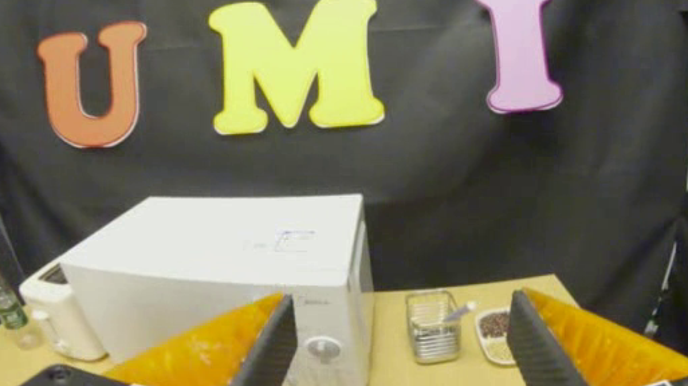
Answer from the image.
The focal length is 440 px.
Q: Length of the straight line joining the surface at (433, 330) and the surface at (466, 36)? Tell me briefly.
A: Roughly 25.2 in.
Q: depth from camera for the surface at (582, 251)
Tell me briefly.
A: Around 36.3 in.
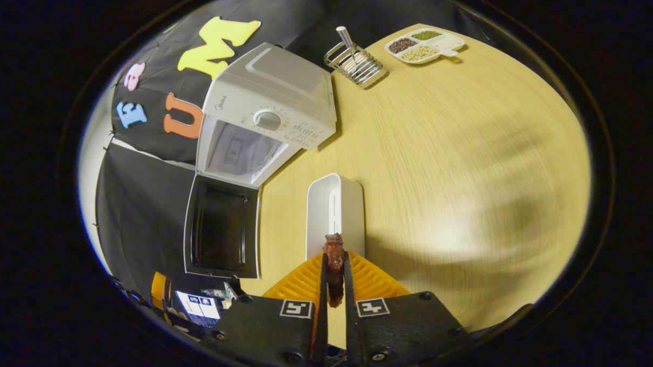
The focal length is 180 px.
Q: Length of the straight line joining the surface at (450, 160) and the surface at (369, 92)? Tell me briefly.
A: Roughly 8.7 in.
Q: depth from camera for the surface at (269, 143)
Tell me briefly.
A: Around 17.5 in.
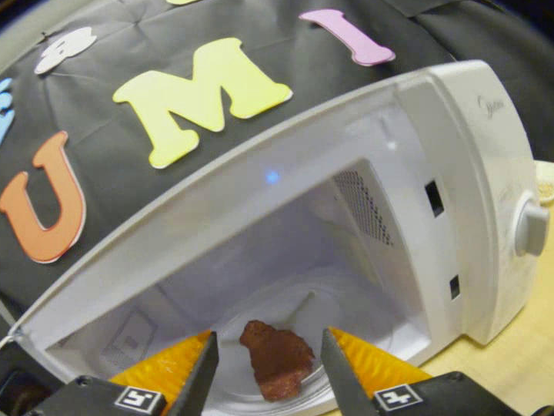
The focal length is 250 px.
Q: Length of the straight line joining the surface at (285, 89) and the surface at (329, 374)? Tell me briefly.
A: Roughly 24.2 in.
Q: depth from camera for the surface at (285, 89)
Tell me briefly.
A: Around 21.4 in.
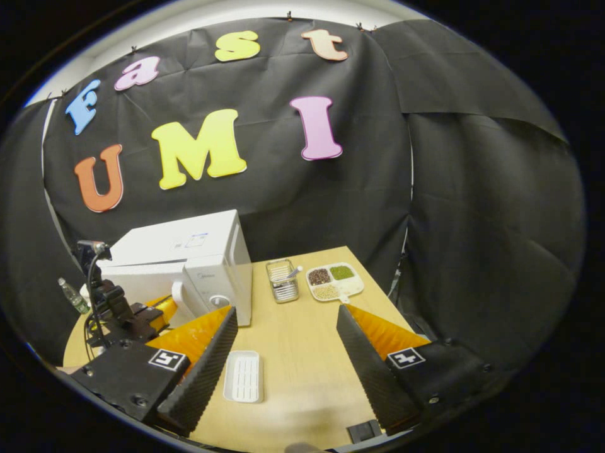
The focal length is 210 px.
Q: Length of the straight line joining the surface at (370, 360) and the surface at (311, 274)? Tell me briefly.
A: Roughly 23.1 in.
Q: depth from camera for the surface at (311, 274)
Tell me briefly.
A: Around 25.6 in.
